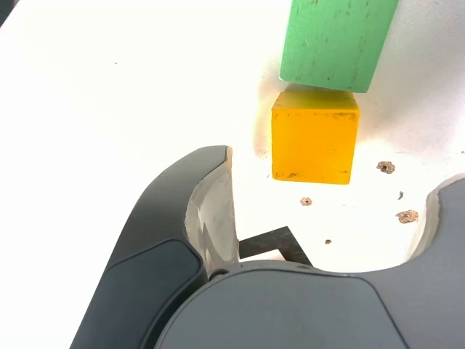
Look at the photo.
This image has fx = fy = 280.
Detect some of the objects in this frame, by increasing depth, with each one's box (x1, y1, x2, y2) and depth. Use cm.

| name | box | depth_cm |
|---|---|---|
| green wooden block | [280, 0, 398, 92] | 11.6 |
| yellow wooden cube | [272, 91, 360, 184] | 13.6 |

